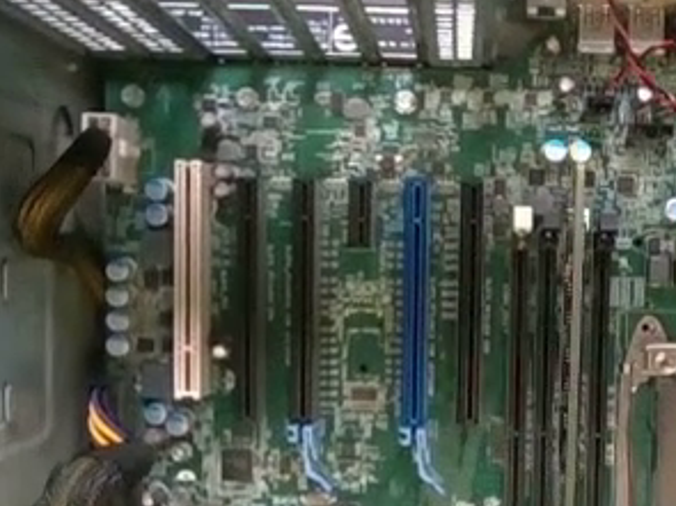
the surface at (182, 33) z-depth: 316 mm
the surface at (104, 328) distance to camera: 356 mm
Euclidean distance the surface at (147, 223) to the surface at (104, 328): 44 mm
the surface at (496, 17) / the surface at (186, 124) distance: 131 mm
